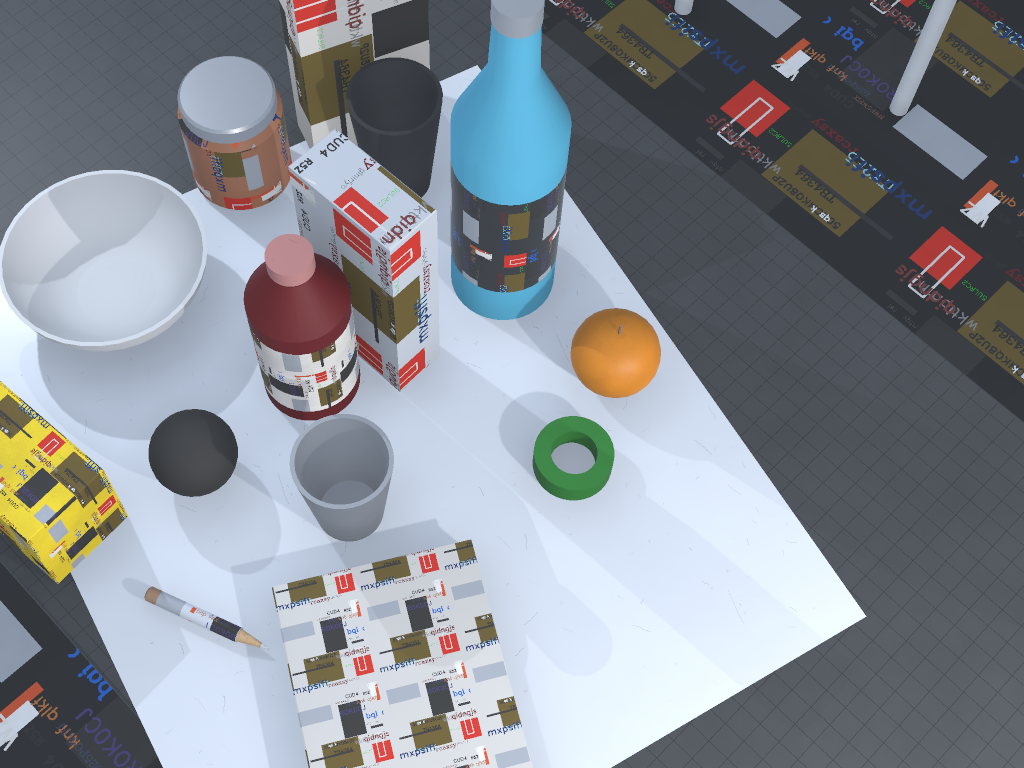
Is it the cup located at (397, 108) or the box located at (374, 252) that's farther from the camera?
(A) the box
(B) the cup
-> B
Find the distance between pixel (891, 89) and the camera.
(A) 564.9 centimeters
(B) 880.3 centimeters
(C) 362.4 centimeters
(D) 232.6 centimeters
-> D
How far does the camera sit from the pen located at (200, 617)?
(A) 46.7 centimeters
(B) 95.7 centimeters
(C) 195.8 centimeters
(D) 400.8 centimeters
-> B
Let me know the depth of pixel (835, 174).
(A) 478.3 centimeters
(B) 224.9 centimeters
(C) 105.8 centimeters
(D) 1017.0 centimeters
-> B
How far into the scene is pixel (980, 409), counting from the camera?
(A) 105.6 centimeters
(B) 226.3 centimeters
(C) 49.3 centimeters
(D) 485.0 centimeters
-> A
i need the depth for the jar located at (234, 132)
(A) 50.4 centimeters
(B) 12.2 centimeters
(C) 102.4 centimeters
(D) 24.8 centimeters
-> C
How far does pixel (890, 267) lie from the point of view of this shot?
(A) 217.8 centimeters
(B) 84.1 centimeters
(C) 135.3 centimeters
(D) 350.4 centimeters
-> A
